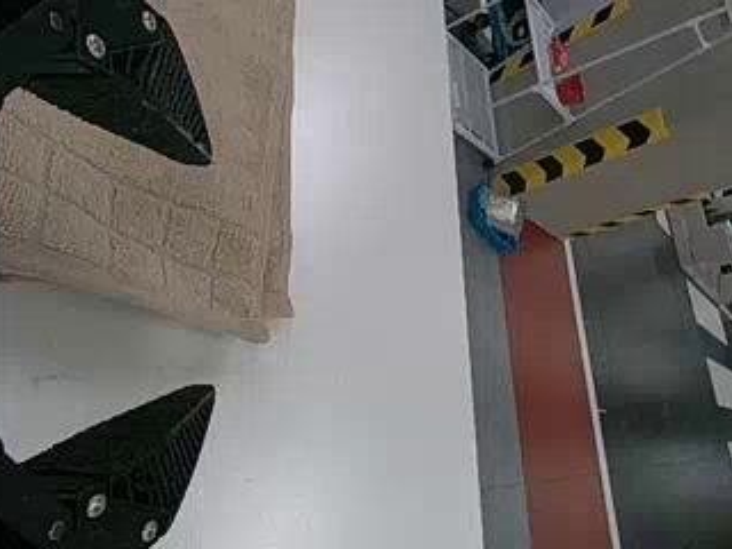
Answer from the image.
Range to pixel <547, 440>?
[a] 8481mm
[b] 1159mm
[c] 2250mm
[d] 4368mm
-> c
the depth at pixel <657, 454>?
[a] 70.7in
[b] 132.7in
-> b
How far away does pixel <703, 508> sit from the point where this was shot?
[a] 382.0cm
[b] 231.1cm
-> a
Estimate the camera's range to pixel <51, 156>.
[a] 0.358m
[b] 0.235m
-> b
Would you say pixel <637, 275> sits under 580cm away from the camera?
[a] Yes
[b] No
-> a
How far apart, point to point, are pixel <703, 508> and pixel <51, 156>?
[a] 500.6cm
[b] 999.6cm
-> a
